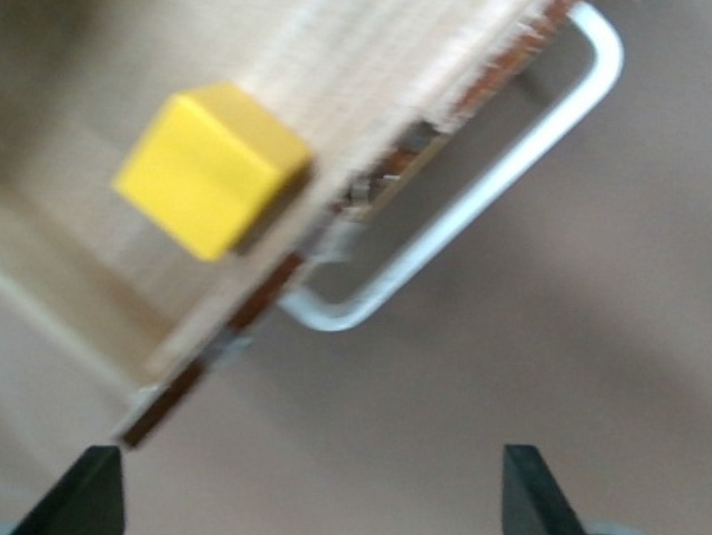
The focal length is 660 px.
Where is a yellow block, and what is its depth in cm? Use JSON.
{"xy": [215, 169], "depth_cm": 24.4}
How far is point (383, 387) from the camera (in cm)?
45.0
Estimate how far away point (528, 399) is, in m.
0.43
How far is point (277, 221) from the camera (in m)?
0.26
